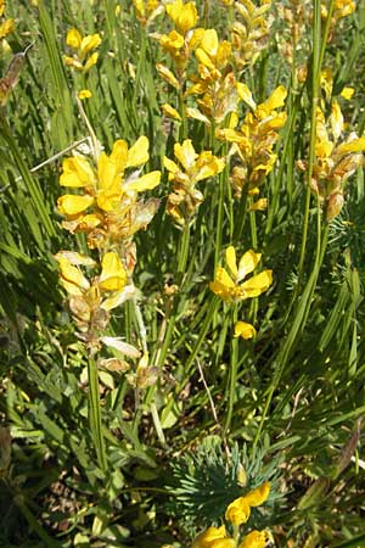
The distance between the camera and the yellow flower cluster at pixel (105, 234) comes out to 0.293 m.
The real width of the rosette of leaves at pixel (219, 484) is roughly 0.047 m.
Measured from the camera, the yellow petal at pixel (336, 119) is 0.352 m away.
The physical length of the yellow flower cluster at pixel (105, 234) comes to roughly 0.071 m.
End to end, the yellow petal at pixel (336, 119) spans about 0.016 m.
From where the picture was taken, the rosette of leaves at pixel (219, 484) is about 0.362 m away.
